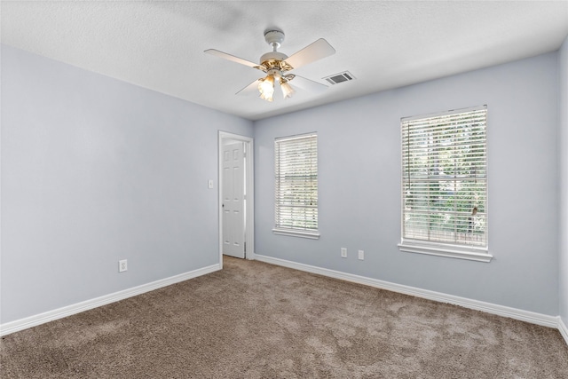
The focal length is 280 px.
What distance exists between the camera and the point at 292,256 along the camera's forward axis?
4414 mm

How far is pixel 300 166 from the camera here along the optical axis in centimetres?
438

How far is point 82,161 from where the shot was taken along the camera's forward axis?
9.40ft

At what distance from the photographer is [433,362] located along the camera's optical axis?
2.00 meters

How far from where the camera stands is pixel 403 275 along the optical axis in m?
3.34

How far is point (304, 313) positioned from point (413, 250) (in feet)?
4.84

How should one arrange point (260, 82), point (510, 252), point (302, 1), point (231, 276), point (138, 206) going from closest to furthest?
point (302, 1)
point (260, 82)
point (510, 252)
point (138, 206)
point (231, 276)

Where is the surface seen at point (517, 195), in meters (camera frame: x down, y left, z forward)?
(0.06, -2.22, 2.64)

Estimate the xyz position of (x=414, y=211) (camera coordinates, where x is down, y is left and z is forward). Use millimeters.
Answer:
(262, -1535, 3289)

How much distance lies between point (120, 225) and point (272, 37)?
2.57 meters

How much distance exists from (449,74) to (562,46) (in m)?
0.85

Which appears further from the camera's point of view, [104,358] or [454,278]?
[454,278]

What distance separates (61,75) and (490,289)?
473 cm

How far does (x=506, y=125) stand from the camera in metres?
2.69

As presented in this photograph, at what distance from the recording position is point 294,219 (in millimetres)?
4465

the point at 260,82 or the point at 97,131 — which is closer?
the point at 260,82

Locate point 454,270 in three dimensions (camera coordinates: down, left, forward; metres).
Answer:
(0.86, -1.82, 2.97)

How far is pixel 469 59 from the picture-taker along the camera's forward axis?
264cm

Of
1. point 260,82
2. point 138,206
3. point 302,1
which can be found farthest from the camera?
point 138,206

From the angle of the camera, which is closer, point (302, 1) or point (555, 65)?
point (302, 1)

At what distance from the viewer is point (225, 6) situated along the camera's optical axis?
1888 millimetres

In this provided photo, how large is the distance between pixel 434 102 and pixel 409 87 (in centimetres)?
36

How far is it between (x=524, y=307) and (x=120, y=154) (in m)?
4.42
